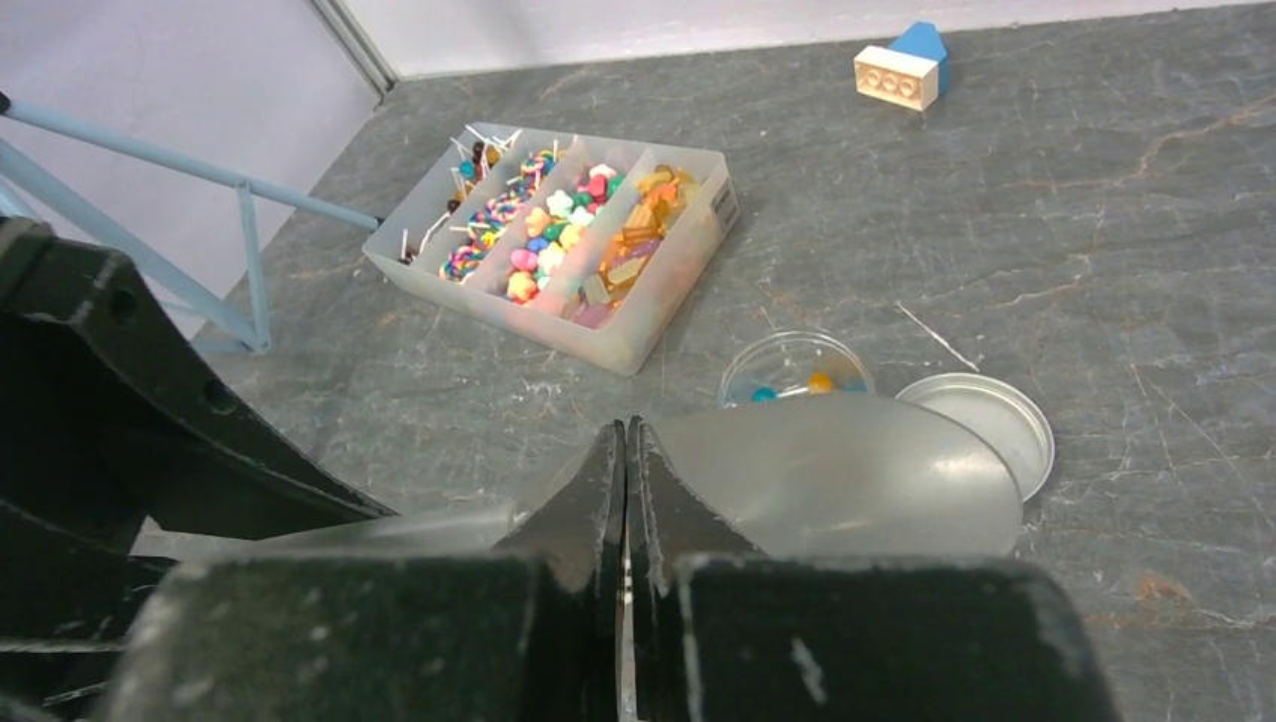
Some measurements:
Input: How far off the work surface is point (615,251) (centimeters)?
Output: 2.7cm
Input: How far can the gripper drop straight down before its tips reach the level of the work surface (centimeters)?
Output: 23.6cm
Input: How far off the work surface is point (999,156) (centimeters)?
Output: 0.0cm
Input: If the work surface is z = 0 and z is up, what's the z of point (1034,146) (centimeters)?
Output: 0.0cm
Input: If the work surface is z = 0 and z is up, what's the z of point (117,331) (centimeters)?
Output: 29.9cm
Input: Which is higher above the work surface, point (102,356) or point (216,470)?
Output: point (102,356)
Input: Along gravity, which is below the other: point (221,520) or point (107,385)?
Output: point (221,520)
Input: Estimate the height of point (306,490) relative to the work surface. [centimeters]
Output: 24.0cm
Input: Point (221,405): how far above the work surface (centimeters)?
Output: 26.7cm
